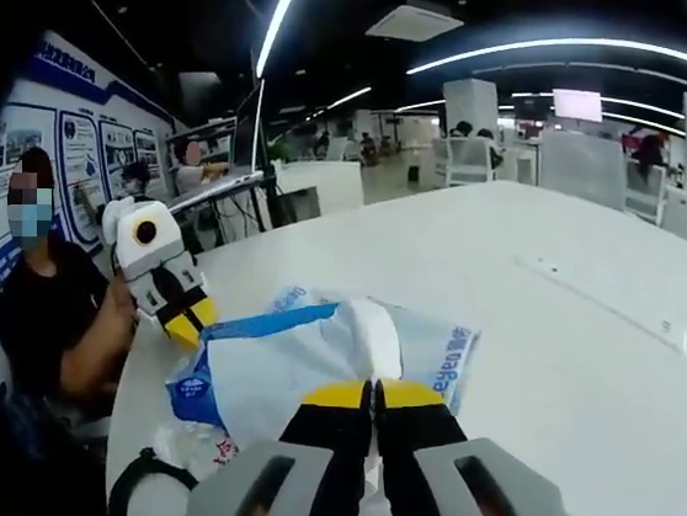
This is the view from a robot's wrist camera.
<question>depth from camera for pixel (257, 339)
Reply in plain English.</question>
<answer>It's 0.158 m away.</answer>
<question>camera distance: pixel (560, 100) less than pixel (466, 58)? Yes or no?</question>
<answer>yes</answer>
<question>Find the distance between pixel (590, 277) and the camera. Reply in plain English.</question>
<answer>Its depth is about 0.252 m.</answer>
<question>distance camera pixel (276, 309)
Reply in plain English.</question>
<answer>0.280 m, roughly.</answer>
